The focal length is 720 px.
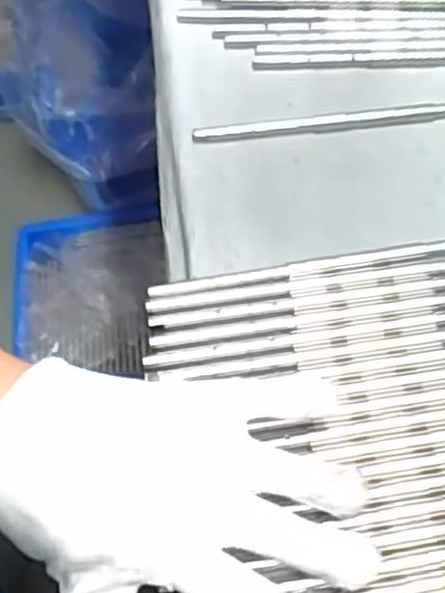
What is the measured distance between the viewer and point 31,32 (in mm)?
1234

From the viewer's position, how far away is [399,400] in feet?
1.110

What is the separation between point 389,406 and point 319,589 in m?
0.088

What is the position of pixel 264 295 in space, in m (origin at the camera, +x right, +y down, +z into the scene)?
(0.022, -0.001, 0.371)

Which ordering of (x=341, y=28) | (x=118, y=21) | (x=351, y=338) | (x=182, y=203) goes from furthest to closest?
1. (x=118, y=21)
2. (x=341, y=28)
3. (x=182, y=203)
4. (x=351, y=338)

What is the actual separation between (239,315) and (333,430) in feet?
0.248

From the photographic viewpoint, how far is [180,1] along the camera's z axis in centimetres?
48.6

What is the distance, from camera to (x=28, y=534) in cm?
27.7

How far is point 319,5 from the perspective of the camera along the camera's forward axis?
18.68 inches

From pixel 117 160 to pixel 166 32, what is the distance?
2.161ft

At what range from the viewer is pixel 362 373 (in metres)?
0.347

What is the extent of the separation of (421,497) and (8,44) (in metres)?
1.282

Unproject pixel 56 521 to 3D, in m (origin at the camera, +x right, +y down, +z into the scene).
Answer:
(-0.061, 0.083, 0.273)

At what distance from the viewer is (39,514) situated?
27.1 centimetres

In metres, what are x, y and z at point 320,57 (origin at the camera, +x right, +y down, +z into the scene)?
(0.063, -0.154, 0.459)

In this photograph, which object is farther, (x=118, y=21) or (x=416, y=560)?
(x=118, y=21)

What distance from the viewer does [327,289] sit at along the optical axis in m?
0.371

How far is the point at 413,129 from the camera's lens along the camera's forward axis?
0.428 meters

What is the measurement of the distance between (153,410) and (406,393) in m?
0.122

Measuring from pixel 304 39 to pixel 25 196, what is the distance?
1021 mm

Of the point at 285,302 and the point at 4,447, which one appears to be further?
the point at 285,302

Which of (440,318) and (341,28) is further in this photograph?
(341,28)

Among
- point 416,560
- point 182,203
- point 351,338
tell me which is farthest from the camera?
point 182,203
